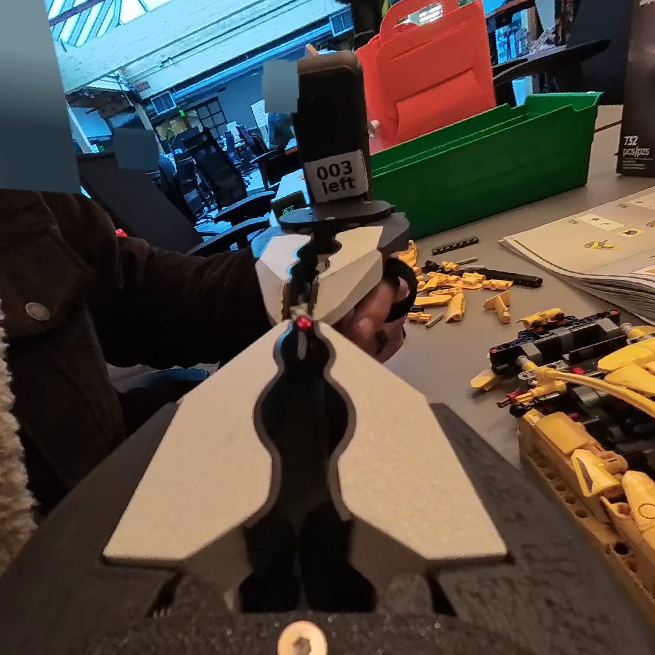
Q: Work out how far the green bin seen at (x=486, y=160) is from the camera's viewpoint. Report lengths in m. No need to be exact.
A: 0.55
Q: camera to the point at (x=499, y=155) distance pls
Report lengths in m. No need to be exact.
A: 0.55
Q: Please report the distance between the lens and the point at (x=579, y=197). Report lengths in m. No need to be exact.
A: 0.54
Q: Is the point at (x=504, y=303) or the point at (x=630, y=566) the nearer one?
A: point at (x=630, y=566)
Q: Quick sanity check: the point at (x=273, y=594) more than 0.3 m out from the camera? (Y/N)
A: N
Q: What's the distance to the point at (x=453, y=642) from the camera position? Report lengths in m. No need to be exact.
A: 0.05
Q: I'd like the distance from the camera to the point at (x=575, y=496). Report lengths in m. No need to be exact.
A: 0.19
